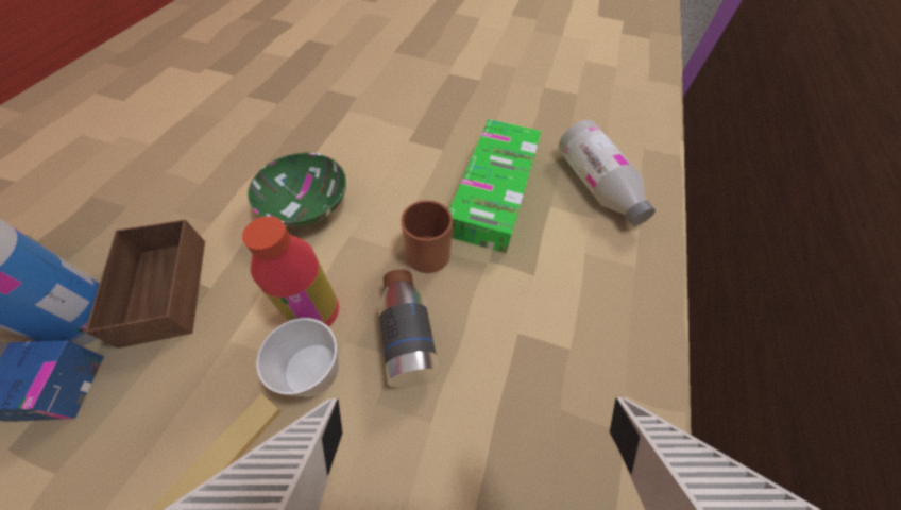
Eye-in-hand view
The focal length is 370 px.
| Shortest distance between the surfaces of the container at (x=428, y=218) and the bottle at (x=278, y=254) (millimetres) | 85 |
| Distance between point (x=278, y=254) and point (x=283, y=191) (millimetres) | 212 |
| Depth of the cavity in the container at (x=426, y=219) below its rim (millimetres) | 60 |
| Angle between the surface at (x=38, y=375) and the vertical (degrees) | 90 |
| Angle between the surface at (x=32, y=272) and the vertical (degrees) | 0 |
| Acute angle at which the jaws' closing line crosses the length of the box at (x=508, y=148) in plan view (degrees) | 72 |
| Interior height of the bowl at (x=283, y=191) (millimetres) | 34 |
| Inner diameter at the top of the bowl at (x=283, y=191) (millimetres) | 105 |
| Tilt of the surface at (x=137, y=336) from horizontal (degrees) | 90 |
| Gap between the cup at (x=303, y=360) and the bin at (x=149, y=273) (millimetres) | 97 |
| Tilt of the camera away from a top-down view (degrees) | 34 |
